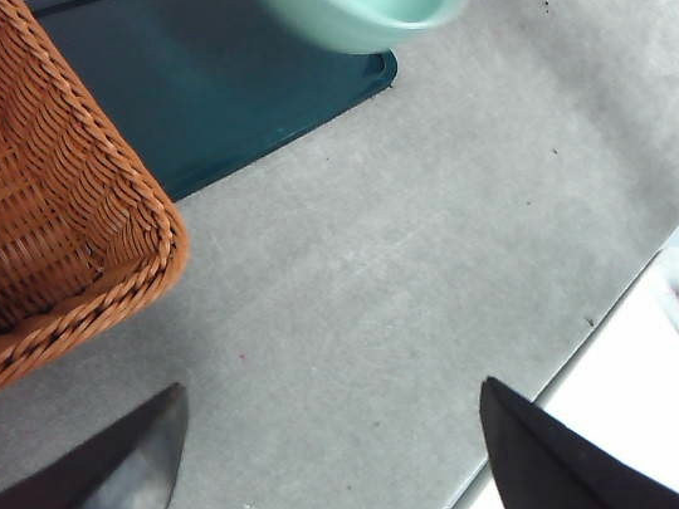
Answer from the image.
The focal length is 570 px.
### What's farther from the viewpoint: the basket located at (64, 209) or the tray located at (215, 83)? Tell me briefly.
The tray is the farther one.

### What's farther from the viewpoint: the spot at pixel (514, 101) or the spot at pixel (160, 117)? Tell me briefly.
The spot at pixel (514, 101) is the farther one.

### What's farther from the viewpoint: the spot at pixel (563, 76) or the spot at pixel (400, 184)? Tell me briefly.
The spot at pixel (563, 76) is the farther one.

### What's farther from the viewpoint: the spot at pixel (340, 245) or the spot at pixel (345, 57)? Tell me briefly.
The spot at pixel (345, 57) is the farther one.

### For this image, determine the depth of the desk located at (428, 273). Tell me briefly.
Somewhere near 41.2 cm.

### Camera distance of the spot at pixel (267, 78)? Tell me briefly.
42.3 cm from the camera.

